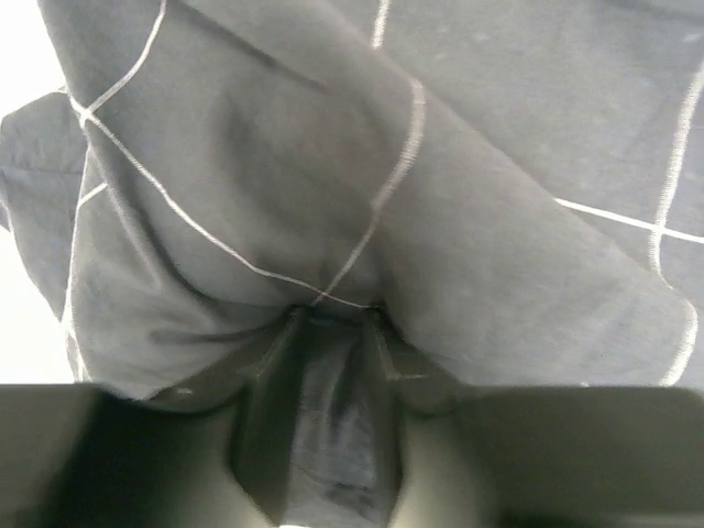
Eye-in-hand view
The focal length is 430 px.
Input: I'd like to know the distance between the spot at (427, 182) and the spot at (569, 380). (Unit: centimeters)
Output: I get 7.1 centimeters.
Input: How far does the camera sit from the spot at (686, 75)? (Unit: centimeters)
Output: That's 12.2 centimeters.
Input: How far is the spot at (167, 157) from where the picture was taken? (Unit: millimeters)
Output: I'd estimate 129 millimeters.
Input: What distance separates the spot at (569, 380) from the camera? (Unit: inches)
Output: Maybe 4.9 inches.
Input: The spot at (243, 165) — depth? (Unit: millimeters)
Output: 129 millimeters.
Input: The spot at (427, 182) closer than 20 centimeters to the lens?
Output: Yes.
